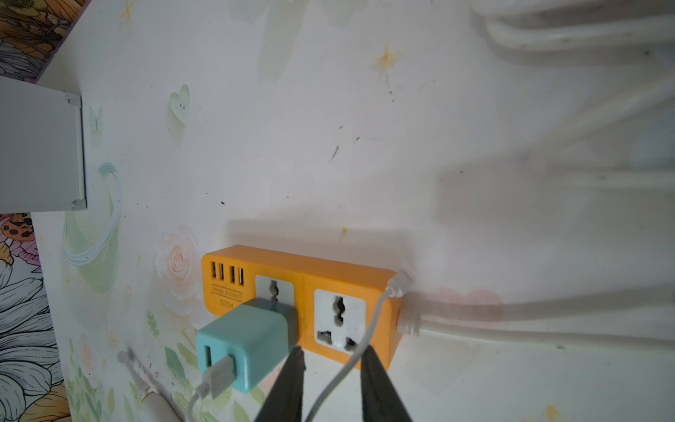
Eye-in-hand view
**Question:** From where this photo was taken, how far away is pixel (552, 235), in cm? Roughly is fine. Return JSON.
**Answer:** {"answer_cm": 12}

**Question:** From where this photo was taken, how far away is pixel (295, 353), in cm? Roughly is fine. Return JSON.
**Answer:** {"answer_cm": 9}

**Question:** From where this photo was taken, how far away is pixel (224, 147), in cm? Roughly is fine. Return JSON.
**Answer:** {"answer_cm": 22}

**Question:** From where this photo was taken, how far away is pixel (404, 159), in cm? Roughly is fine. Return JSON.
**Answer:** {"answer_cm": 15}

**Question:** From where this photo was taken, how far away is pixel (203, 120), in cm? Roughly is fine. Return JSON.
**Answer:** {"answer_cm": 23}

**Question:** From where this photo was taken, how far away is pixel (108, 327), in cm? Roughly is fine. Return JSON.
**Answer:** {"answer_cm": 39}

